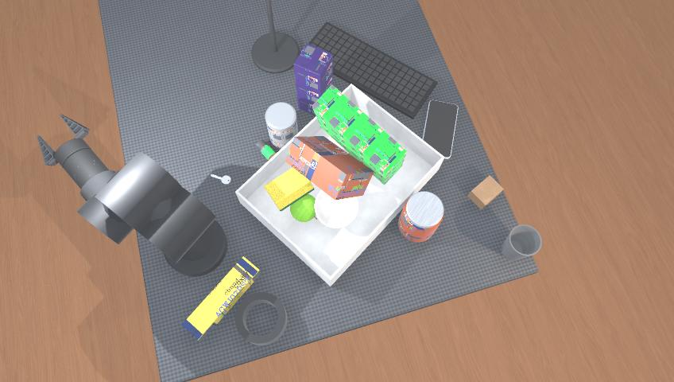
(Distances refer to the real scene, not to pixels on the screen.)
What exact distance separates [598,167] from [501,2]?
854 mm

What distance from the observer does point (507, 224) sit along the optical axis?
4.032 ft

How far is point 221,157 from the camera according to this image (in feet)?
4.206

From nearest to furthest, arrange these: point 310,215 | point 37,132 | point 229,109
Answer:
1. point 310,215
2. point 229,109
3. point 37,132

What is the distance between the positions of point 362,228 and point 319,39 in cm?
55.1

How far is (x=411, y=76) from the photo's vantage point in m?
1.359

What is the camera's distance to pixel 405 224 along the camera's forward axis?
1146mm

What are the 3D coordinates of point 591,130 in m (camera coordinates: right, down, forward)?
(1.027, -0.245, 2.048)

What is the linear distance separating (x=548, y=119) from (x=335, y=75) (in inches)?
43.54

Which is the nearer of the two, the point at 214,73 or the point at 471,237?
the point at 471,237

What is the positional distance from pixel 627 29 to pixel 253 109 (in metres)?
1.815

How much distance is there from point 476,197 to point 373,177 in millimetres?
253

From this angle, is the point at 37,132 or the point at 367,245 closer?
the point at 367,245

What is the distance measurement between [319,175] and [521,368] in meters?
1.094

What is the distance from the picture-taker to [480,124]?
6.724 feet

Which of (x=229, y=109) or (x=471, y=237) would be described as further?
(x=229, y=109)

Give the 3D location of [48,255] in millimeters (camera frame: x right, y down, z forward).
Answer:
(-1039, 233, 1826)

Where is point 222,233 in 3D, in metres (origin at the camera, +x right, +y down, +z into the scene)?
(-0.264, 0.098, 1.175)

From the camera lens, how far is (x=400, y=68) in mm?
1371

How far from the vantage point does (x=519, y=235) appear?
1.180m

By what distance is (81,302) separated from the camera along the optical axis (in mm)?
1768

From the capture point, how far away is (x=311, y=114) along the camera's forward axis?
1.330 metres

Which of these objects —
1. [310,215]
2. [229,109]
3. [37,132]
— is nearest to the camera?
[310,215]
